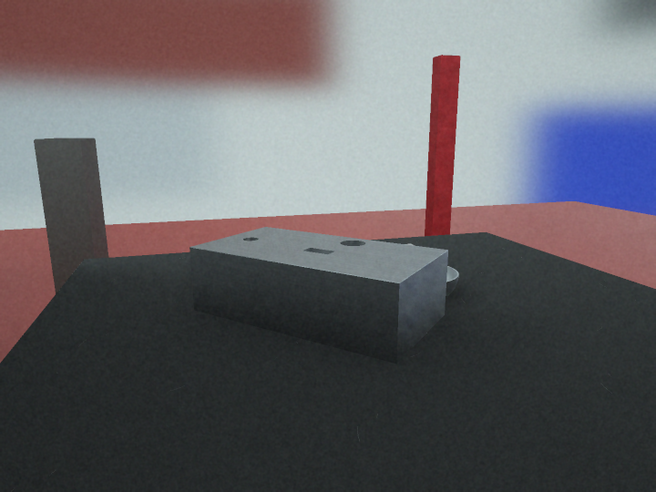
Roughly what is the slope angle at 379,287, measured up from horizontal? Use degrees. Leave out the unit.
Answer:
90
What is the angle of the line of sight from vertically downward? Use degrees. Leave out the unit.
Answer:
76
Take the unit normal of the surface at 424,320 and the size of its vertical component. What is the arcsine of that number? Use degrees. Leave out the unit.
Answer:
0
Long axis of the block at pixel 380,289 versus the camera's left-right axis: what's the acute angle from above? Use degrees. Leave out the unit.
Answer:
31
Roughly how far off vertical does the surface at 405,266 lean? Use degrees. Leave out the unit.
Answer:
90
